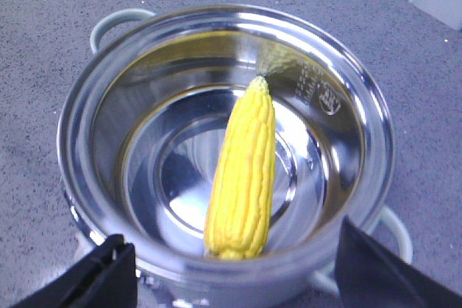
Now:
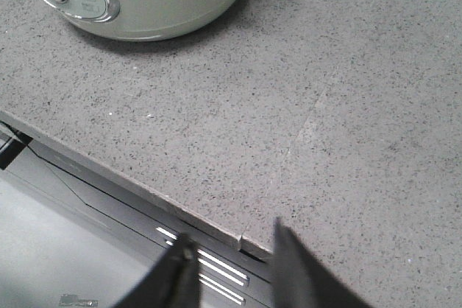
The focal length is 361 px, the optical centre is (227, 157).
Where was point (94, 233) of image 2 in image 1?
hidden
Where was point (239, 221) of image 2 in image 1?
out of view
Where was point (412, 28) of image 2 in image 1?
out of view
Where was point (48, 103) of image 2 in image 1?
out of view
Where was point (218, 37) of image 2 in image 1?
out of view
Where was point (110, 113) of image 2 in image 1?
out of view
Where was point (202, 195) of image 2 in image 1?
out of view
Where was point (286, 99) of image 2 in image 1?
out of view
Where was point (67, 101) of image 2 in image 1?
out of view
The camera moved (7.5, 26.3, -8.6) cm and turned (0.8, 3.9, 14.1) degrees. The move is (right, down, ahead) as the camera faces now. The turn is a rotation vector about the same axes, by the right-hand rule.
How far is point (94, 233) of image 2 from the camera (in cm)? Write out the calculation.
Match in image 1: hidden, so can't triangulate
Estimated depth ~ 121.1 cm
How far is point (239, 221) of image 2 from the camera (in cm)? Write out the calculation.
Match in image 1: out of view, so can't triangulate
Estimated depth ~ 31.4 cm
